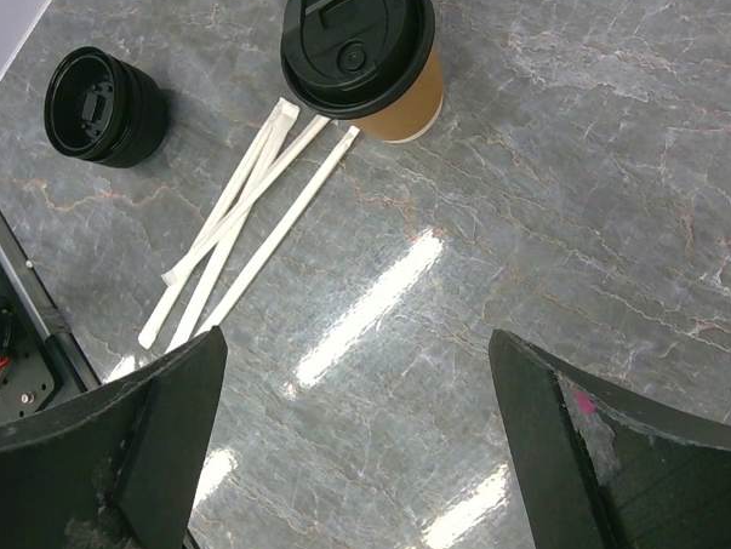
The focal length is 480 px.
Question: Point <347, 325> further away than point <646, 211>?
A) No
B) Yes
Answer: B) Yes

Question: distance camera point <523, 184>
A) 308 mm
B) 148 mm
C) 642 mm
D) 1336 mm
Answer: A) 308 mm

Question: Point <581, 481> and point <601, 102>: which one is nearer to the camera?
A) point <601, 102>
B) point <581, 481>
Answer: B) point <581, 481>

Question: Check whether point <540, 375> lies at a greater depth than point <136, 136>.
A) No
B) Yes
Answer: A) No

